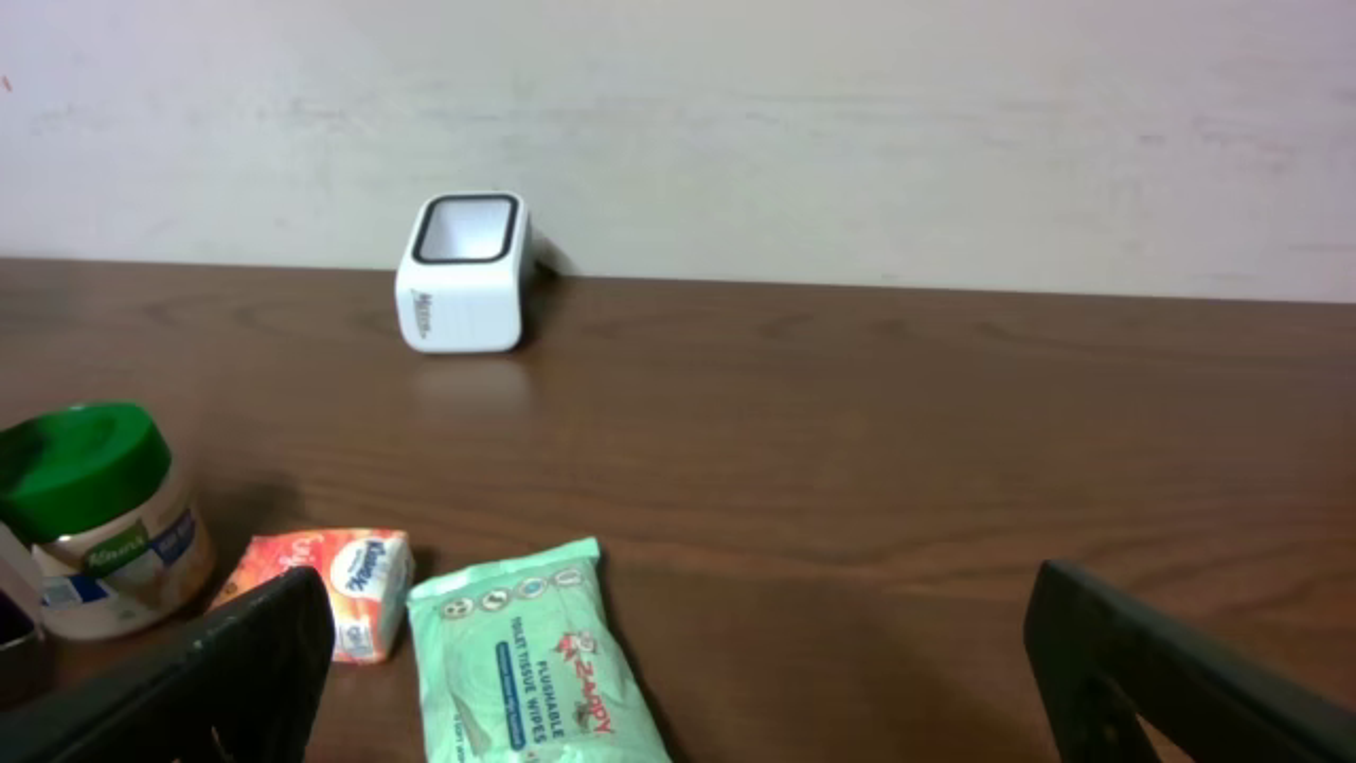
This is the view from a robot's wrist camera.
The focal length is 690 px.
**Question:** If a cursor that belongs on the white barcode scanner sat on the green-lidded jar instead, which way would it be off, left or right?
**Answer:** Left

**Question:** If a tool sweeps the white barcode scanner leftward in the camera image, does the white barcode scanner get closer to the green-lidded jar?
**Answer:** Yes

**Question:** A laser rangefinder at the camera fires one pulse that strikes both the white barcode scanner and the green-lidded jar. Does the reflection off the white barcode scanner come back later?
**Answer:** Yes

